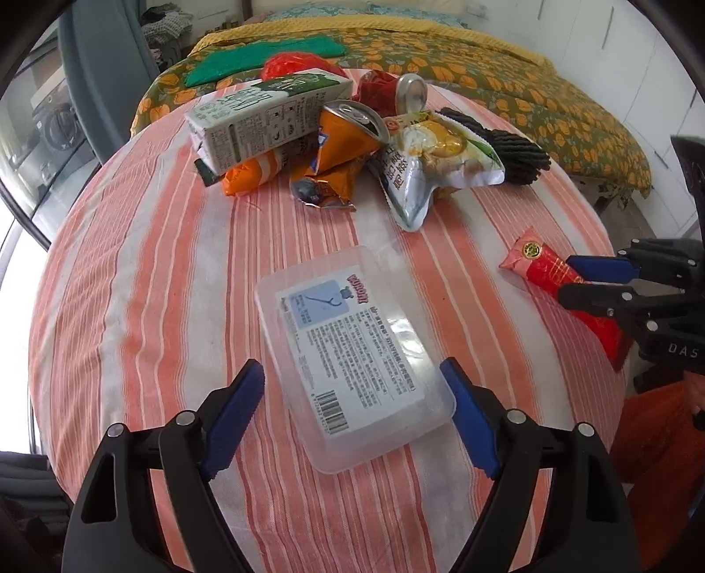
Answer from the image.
larger camera distance the spot at pixel [299, 128] or the spot at pixel [255, 329] ... spot at pixel [299, 128]
straight-line distance the spot at pixel [561, 175] to the spot at pixel [217, 192] (metres) ... 0.380
the spot at pixel [358, 433] distance from viewpoint (metres) ... 0.092
estimated depth of the spot at pixel [509, 218] (metres) ... 0.188
the spot at pixel [358, 433] ↔ the spot at pixel [255, 329] distance (metres) ... 0.080
the spot at pixel [217, 192] distance from viewpoint (metres) ... 0.191
far object the spot at pixel [561, 175] vs the spot at pixel [132, 210] ... spot at pixel [561, 175]
